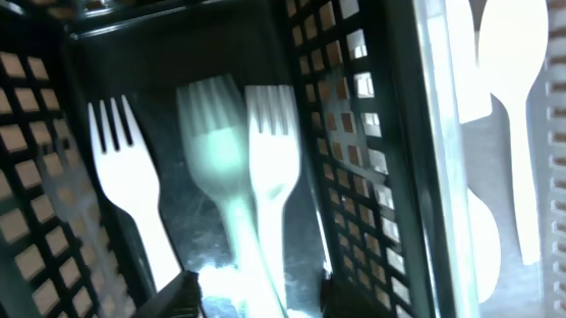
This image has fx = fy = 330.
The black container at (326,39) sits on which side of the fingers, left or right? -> right
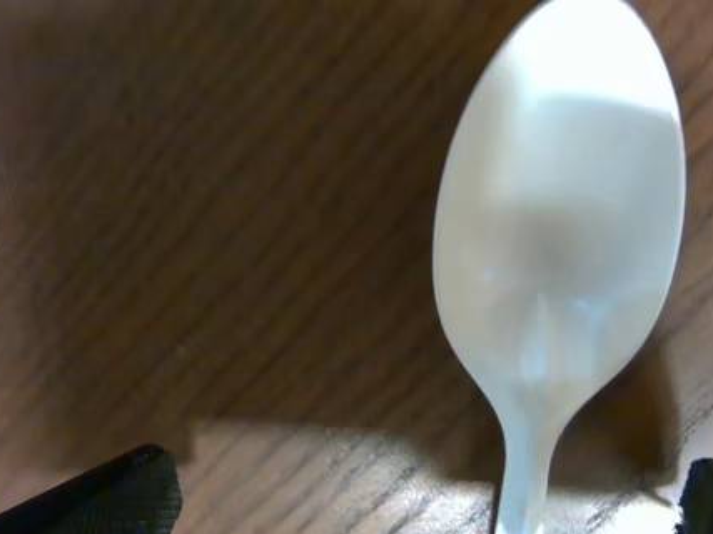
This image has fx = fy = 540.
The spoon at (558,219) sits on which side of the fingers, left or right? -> right
